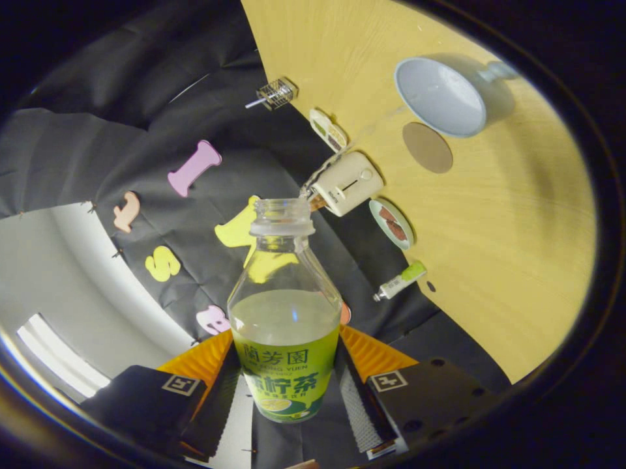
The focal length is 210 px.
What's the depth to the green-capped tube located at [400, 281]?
26.2in
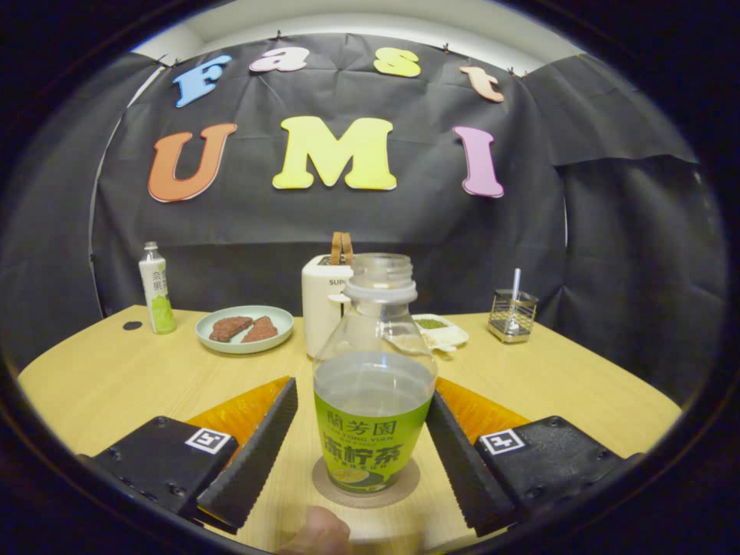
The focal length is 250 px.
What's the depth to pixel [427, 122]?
24.6in
